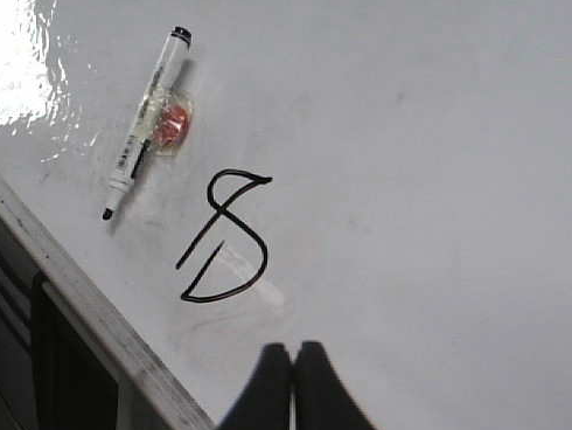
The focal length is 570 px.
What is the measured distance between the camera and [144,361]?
1.093ft

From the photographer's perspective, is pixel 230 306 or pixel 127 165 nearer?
pixel 230 306

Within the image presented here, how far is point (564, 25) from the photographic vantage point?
294 mm

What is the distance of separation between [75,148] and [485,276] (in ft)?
1.021

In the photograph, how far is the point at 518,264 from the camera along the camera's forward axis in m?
0.262

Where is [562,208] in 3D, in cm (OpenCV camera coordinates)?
(12.7, -0.3, 26.3)

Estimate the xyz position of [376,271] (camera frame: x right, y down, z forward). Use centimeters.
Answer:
(4.7, 2.9, 29.3)

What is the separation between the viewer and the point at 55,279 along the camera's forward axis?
15.11 inches

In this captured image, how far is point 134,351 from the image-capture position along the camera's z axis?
33.9 centimetres

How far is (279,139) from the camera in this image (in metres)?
0.352

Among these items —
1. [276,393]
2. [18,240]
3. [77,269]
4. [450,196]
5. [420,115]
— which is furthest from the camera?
[18,240]

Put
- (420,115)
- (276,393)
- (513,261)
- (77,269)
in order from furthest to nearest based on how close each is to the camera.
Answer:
1. (77,269)
2. (420,115)
3. (513,261)
4. (276,393)

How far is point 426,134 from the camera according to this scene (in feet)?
1.009

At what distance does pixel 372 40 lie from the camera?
1.135 ft

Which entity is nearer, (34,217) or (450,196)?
(450,196)

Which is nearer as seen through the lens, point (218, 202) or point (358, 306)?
point (358, 306)

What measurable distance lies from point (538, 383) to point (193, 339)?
0.598ft

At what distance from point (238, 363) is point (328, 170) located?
0.119 meters

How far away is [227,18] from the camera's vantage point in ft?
1.346

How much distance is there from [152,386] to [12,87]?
1.028ft

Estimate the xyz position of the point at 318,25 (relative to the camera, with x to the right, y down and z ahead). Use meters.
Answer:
(0.021, -0.121, 0.370)

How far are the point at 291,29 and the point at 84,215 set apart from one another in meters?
0.190

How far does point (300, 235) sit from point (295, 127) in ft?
0.232
